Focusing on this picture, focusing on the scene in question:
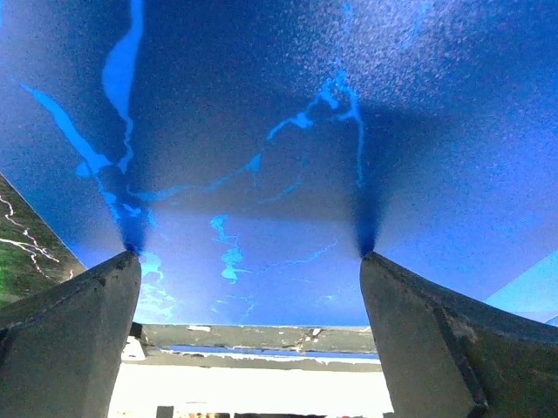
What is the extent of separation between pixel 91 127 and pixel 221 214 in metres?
0.049

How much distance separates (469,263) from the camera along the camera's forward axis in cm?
15.8

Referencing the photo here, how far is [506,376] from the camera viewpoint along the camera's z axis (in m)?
0.067

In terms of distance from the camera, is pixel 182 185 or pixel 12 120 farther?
pixel 182 185

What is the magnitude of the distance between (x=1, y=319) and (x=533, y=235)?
16.4 centimetres

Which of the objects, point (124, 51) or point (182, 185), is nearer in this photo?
point (124, 51)

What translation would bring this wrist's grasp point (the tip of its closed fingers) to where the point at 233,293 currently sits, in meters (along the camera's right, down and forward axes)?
(-0.010, 0.022, 0.031)

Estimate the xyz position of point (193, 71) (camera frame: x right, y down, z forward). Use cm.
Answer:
(-1.8, -2.8, 7.7)

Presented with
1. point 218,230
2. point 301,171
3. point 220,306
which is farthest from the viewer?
point 220,306

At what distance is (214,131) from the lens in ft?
0.300

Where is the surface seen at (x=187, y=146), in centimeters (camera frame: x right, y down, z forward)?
(-2.4, -1.6, 9.6)

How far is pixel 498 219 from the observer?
5.15 inches

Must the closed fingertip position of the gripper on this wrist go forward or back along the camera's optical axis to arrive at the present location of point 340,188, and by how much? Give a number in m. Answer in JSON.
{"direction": "back", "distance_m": 0.035}

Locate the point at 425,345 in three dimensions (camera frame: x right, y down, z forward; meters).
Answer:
(0.037, 0.034, 0.096)

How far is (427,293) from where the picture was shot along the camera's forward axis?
101mm

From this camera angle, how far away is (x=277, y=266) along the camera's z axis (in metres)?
0.157

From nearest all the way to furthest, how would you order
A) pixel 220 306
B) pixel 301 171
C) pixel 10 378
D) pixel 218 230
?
1. pixel 10 378
2. pixel 301 171
3. pixel 218 230
4. pixel 220 306

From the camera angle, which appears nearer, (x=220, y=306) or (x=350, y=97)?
(x=350, y=97)

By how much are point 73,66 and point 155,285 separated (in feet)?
0.380

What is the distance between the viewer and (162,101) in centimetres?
8.3

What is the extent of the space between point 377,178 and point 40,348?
0.310 ft

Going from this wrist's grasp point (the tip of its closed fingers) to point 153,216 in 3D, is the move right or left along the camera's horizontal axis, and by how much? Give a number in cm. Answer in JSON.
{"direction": "left", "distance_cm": 2.9}

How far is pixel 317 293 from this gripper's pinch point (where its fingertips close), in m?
0.051

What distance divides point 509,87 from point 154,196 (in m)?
0.095

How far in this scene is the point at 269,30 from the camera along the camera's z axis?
7.1 centimetres

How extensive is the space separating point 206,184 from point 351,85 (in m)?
0.049

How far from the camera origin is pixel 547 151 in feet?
0.336
